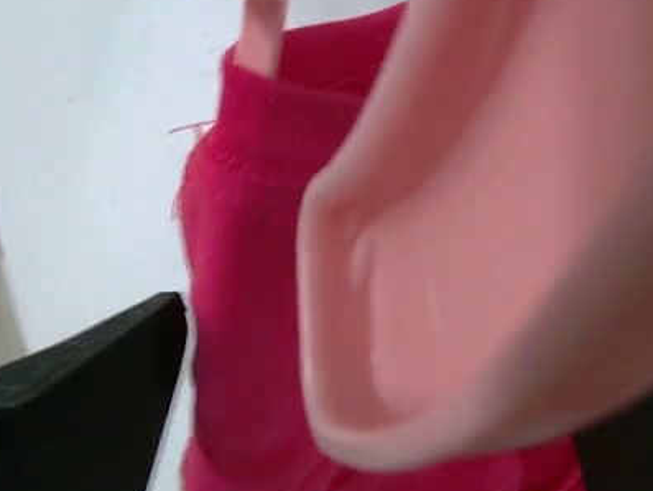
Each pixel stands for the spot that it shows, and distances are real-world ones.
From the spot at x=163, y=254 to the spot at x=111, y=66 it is 14.8 cm.
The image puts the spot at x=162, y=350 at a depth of 13.8 cm.
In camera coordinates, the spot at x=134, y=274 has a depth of 53.3 cm.
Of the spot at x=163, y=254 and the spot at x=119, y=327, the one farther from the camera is the spot at x=163, y=254.
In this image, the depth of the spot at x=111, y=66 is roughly 50.3 cm.
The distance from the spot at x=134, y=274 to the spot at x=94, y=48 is 17.8 cm.
